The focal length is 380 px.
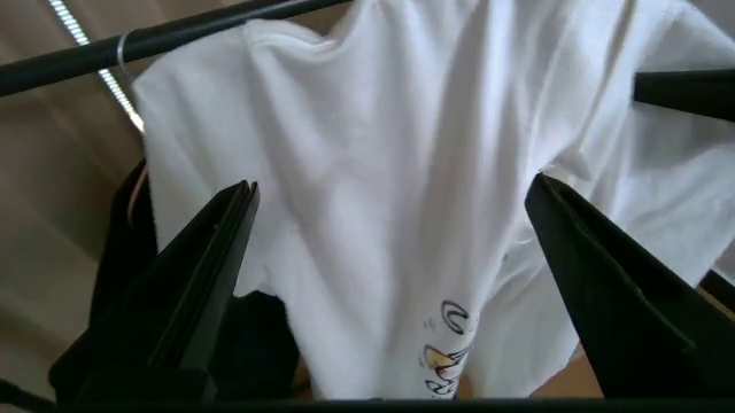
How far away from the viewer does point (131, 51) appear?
0.282 meters

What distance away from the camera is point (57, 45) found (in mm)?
382
